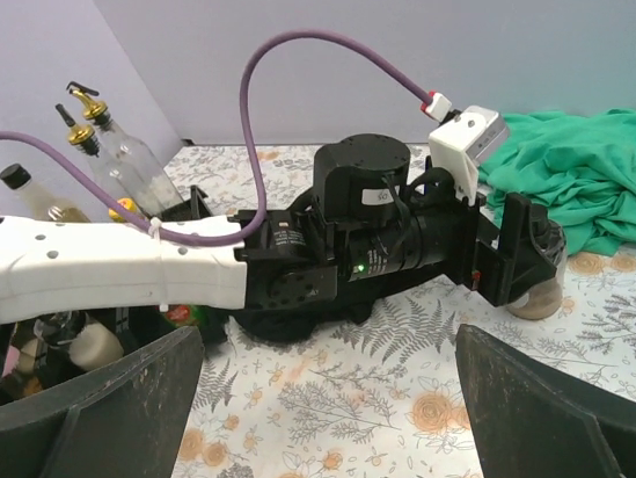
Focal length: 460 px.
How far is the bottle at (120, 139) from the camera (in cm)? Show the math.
Physical size ≈ 23.1 cm
Edges: (69, 84), (178, 203)
Size in pixels = √((178 - 69)² + (203 - 84)²) = 161 px
Depth = focal length · physical size / size in pixels = 460 · 23.1 / 161 = 66.0 cm
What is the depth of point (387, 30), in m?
0.70
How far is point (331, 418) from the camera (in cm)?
51.2
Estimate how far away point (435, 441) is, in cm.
46.2
